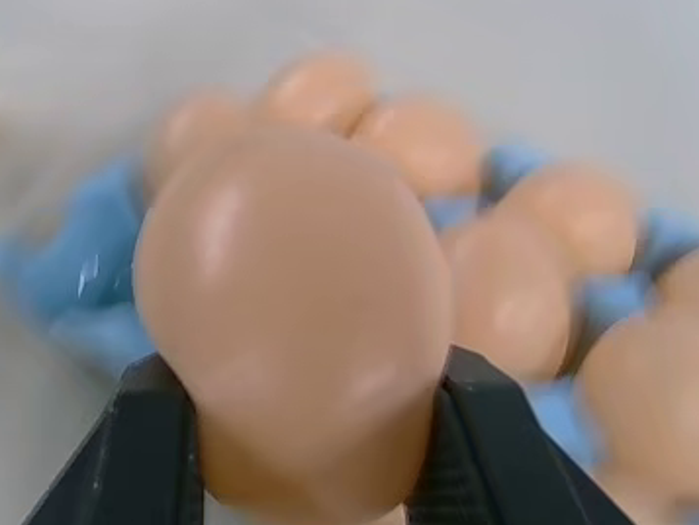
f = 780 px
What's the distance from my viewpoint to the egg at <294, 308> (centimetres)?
7.9 centimetres.
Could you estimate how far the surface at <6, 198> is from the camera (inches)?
10.8 inches.
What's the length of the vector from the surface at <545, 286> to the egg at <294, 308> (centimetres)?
12.1 centimetres.
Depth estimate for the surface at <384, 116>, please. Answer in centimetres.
24.0 centimetres.
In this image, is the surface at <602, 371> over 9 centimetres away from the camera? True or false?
True.
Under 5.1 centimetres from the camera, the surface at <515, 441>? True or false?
False.
